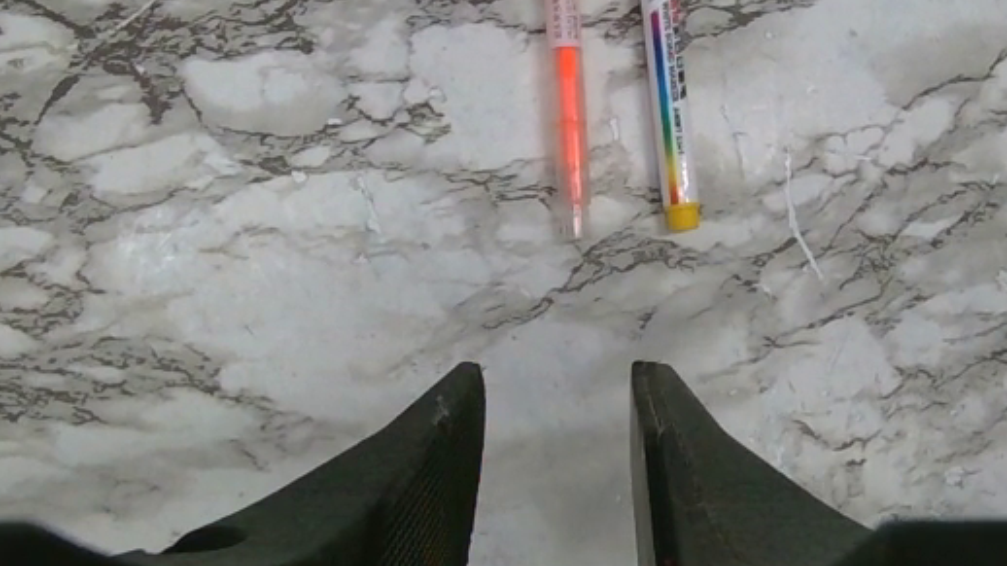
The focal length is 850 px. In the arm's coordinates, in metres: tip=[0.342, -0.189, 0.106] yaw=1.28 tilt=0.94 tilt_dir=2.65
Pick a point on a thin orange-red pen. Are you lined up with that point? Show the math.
Thin orange-red pen: at (560, 14)
Where the gripper would land, going straight down: (482, 351)
Gap right in the picture ≈ 0.019 m
Gap up in the picture ≈ 0.093 m
Picture right, in the arm's axes = (cos(yaw), sin(yaw)) = (cos(1.28), sin(1.28)) = (0.287, 0.958)
Picture up, in the arm's axes = (-sin(yaw), cos(yaw)) = (-0.958, 0.287)
Move = gap right × picture right + gap up × picture up = 0.019 × (0.287, 0.958) + 0.093 × (-0.958, 0.287) = (-0.084, 0.045) m
Target = tip + move = (0.342, -0.189) + (-0.084, 0.045) = (0.258, -0.144) m
Distance to move = √((-0.084)² + 0.045²) = 0.095 m
Lined up (within 0.02 m)? 0.095 ≥ 0.02, so no
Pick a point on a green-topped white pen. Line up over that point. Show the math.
Green-topped white pen: at (659, 32)
Where the gripper would land, going straight down: (482, 351)
Gap right in the picture ≈ 0.048 m
Gap up in the picture ≈ 0.092 m
Picture right, in the arm's axes = (cos(yaw), sin(yaw)) = (cos(1.28), sin(1.28)) = (0.287, 0.958)
Picture up, in the arm's axes = (-sin(yaw), cos(yaw)) = (-0.958, 0.287)
Move = gap right × picture right + gap up × picture up = 0.048 × (0.287, 0.958) + 0.092 × (-0.958, 0.287) = (-0.074, 0.072) m
Target = tip + move = (0.342, -0.189) + (-0.074, 0.072) = (0.268, -0.117) m
Distance to move = √((-0.074)² + 0.072²) = 0.103 m
Lined up to begin with (within 0.02 m)? 0.103 ≥ 0.02, so no
